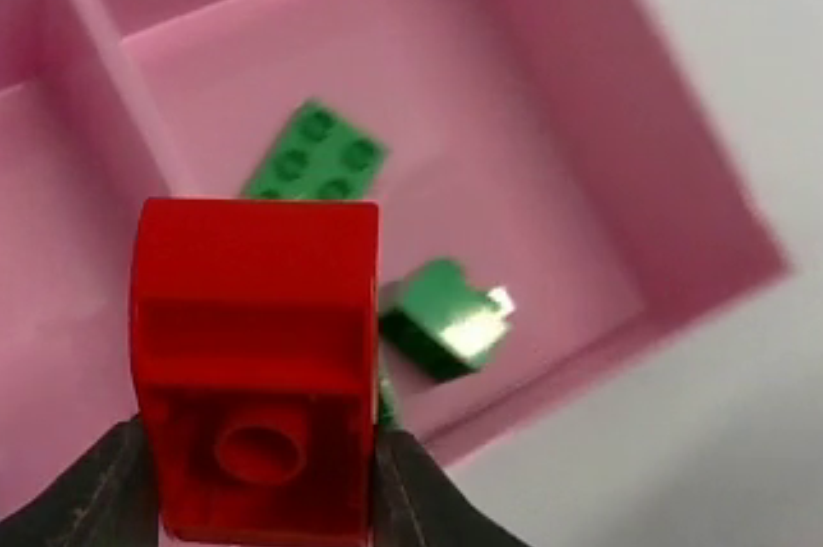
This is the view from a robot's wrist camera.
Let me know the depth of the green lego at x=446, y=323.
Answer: 0.295 m
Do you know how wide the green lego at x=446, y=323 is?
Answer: 0.034 m
